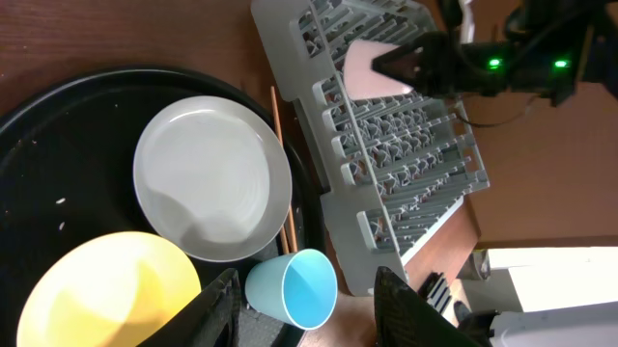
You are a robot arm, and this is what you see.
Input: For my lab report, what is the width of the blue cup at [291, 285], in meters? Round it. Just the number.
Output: 0.10
